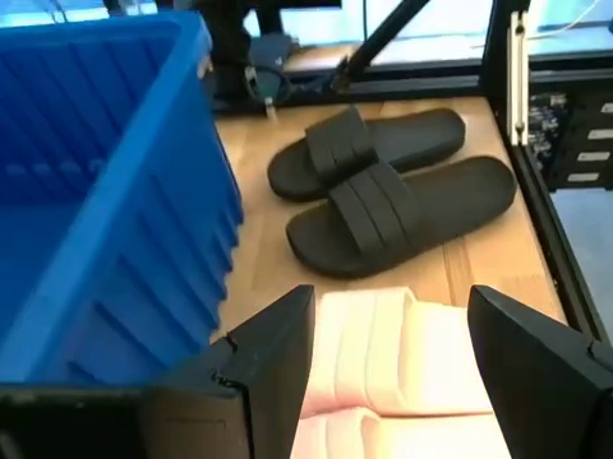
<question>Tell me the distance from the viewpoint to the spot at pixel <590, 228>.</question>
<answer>139.3 centimeters</answer>
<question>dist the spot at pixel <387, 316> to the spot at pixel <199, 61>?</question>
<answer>23.6 centimeters</answer>
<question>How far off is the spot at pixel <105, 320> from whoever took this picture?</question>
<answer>21.9 centimeters</answer>
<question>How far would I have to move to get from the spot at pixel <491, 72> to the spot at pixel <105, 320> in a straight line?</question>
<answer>53.3 centimeters</answer>
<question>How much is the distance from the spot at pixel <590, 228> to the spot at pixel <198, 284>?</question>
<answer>152.7 centimeters</answer>
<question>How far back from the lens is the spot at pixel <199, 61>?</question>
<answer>31.6 centimeters</answer>
